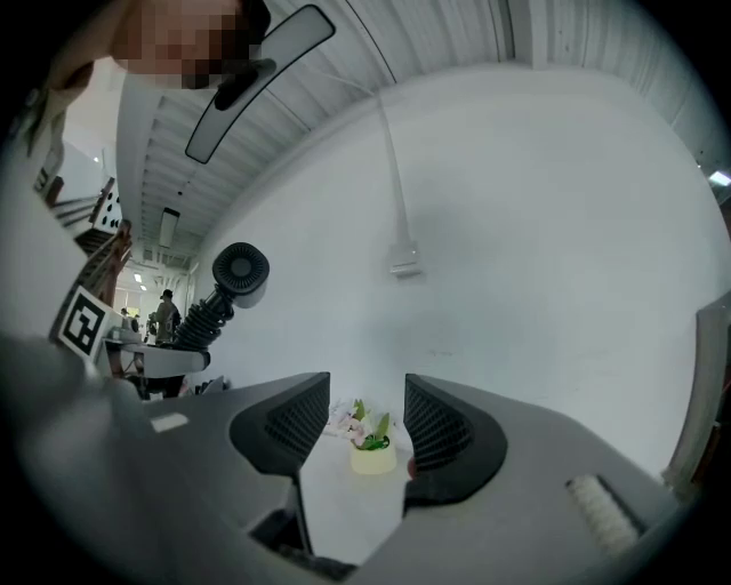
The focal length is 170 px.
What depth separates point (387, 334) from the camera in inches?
19.26

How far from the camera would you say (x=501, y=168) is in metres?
0.379

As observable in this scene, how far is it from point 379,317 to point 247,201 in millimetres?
1554

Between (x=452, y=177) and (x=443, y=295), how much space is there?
37.2 cm

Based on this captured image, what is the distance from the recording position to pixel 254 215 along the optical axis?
108.2 cm

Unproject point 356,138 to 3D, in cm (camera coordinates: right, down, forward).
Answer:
(-4.9, -72.9, 68.8)

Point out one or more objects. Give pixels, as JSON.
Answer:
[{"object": "small flower pot", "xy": [372, 456]}]

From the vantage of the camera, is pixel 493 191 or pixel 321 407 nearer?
pixel 321 407

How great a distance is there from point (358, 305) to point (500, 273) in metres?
0.419

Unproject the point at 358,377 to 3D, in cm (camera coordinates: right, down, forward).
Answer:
(-2.8, 29.0, 51.4)

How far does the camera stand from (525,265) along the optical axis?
33.7 cm

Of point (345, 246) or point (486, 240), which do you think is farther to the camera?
point (345, 246)

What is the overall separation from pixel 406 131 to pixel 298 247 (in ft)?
2.250

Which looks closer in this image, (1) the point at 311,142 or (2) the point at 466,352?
(2) the point at 466,352

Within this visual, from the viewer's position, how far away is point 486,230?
15.55 inches

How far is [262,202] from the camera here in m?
1.053

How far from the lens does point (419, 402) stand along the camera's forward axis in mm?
85

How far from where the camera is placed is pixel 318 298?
2.095 feet
